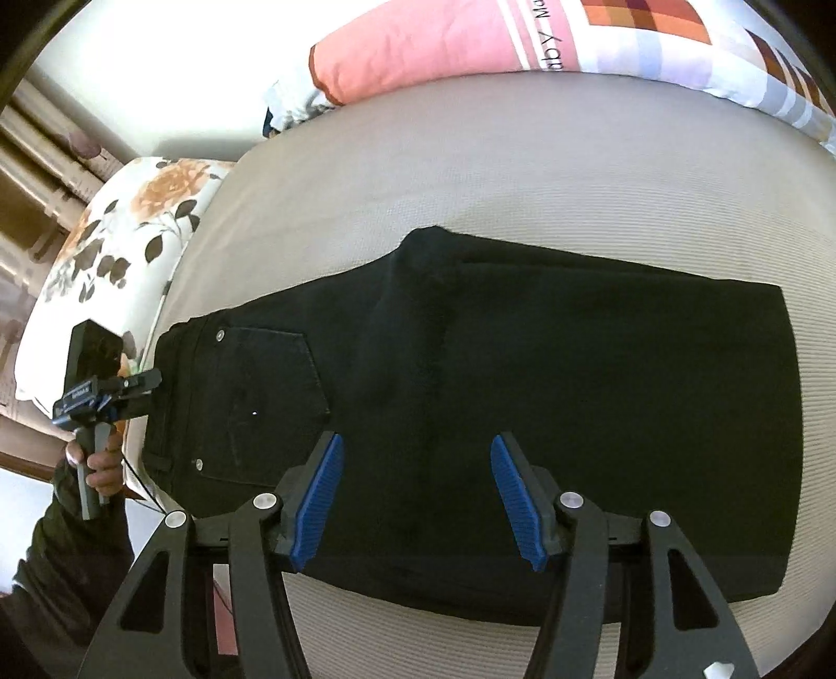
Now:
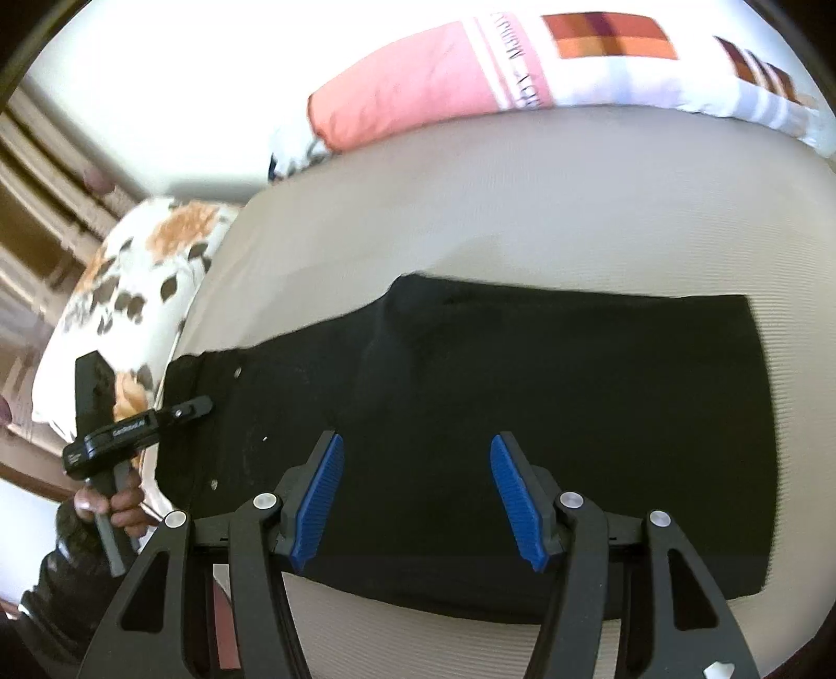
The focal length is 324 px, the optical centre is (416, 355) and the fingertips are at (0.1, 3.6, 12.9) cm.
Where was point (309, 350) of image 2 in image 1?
[306, 312]
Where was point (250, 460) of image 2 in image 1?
[237, 437]
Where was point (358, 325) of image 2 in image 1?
[363, 282]
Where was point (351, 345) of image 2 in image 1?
[354, 306]
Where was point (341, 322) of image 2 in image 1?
[343, 279]
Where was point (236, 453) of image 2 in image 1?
[221, 429]
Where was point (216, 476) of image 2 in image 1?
[200, 455]
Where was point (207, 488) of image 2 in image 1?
[191, 467]
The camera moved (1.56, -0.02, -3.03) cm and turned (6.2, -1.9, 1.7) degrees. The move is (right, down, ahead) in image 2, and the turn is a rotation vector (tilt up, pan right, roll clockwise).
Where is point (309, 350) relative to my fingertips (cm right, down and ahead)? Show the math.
In image 1: (306, 312)
Lens distortion: small
Without the rotation = (306, 312) rotated by (-6.2, 1.9, -1.7) degrees = (318, 351)
Shift in x = 318 - 309 = 9 px, too small to triangulate
Depth: about 25.9 cm
Right of the camera: about -9.0 cm
Down from the camera: about -0.4 cm
From the fingertips = (right, down, depth) - fingertips = (-9.0, -0.4, 25.9) - (0.1, 3.6, 12.9) = (-9.1, -4.0, 13.0) cm
Between the fingers? no
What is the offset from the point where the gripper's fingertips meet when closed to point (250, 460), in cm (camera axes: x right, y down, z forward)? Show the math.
In image 1: (237, 437)
Lens distortion: too large to triangulate
Depth: about 23.7 cm
Right of the camera: about -14.1 cm
Down from the camera: about 8.9 cm
From the fingertips = (right, down, depth) - fingertips = (-14.1, 8.9, 23.7) - (0.1, 3.6, 12.9) = (-14.2, 5.3, 10.8) cm
Between the fingers? no
